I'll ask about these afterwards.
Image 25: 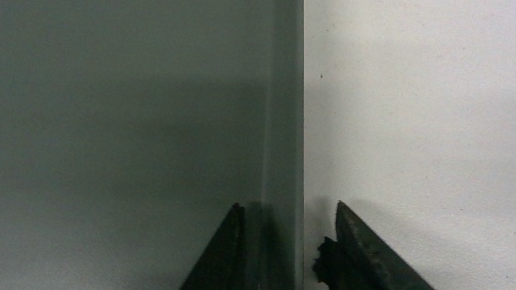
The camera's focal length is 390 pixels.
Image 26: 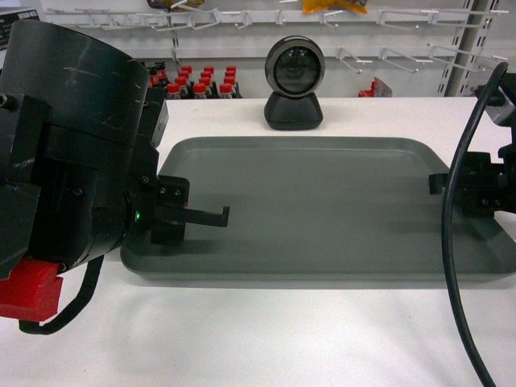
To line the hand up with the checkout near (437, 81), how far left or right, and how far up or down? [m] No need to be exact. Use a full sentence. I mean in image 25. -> Lining the jaws up with the checkout near (437, 81) requires a translation of 0.05 m right and 0.02 m up.
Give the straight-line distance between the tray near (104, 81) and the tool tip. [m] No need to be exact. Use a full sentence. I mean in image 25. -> The tray near (104, 81) sits 0.07 m from the gripper's fingertips.
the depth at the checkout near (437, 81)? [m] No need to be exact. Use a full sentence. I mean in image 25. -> Looking through the camera, the checkout near (437, 81) is about 0.12 m away.
